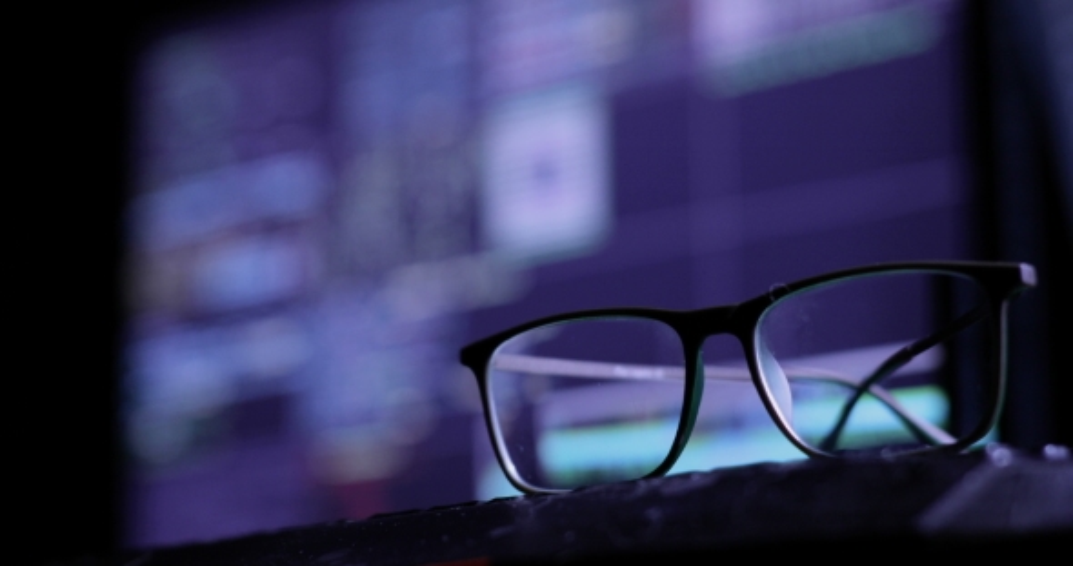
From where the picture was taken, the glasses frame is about 14.8 in away.
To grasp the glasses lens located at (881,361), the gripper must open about 1.8 in.
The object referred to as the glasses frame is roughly 5.0 in long.
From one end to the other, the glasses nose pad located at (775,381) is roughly 0.8 in.
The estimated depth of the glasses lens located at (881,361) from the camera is 17.9 in.
